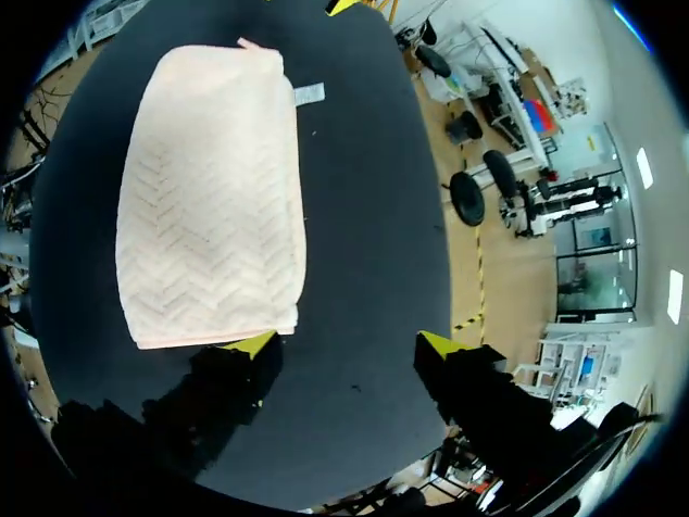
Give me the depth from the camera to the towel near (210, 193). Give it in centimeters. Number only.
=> 18.6
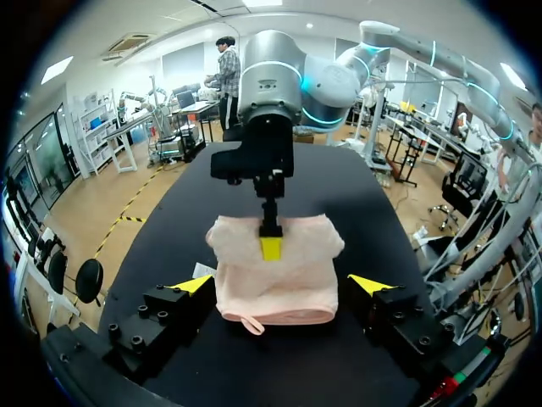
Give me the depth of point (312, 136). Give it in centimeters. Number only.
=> 204.7
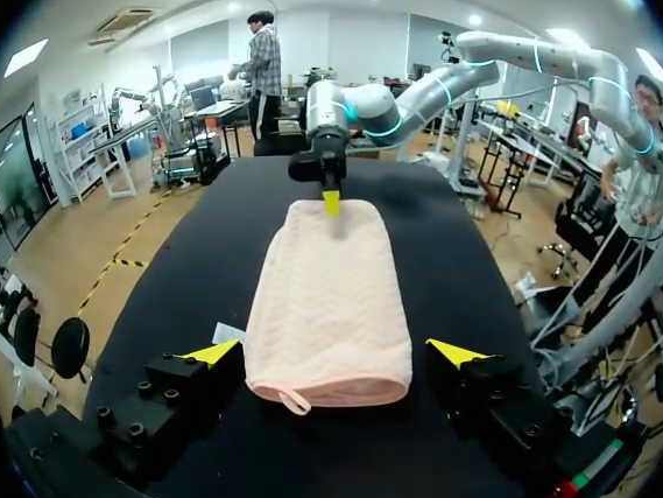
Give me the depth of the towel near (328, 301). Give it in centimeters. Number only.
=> 31.0
